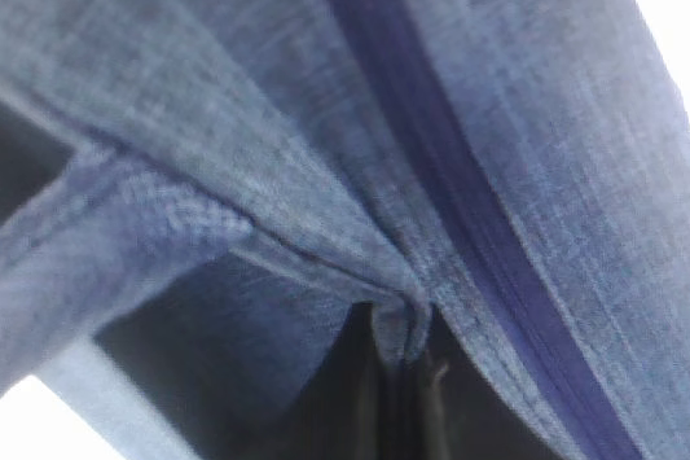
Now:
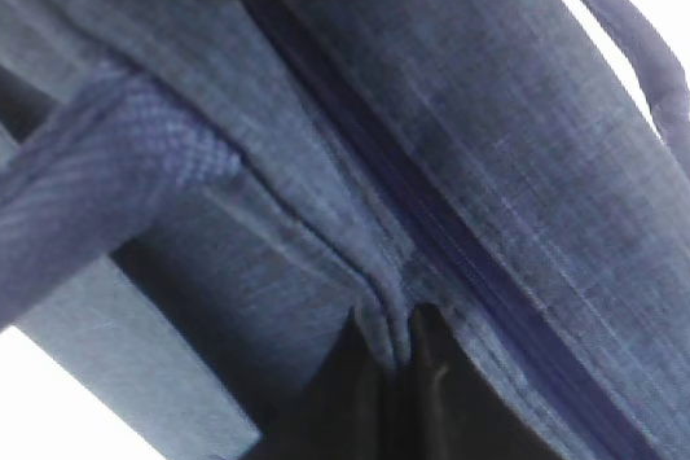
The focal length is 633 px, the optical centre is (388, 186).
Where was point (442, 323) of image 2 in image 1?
on the gripper
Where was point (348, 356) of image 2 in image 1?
on the gripper
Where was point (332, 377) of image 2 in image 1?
on the gripper
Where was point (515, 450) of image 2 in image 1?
on the gripper
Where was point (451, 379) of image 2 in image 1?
on the gripper
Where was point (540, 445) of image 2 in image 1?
on the gripper
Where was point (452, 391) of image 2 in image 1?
on the gripper
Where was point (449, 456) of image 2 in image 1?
on the gripper
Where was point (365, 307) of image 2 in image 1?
moved
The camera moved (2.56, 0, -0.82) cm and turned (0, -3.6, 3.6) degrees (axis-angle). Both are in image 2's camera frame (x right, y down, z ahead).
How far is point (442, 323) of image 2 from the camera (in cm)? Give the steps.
In image 1: it moves with the camera, so can't triangulate
Depth by eye ≈ 11.0 cm
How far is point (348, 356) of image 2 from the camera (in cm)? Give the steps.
In image 1: it moves with the camera, so can't triangulate
Depth by eye ≈ 9.6 cm
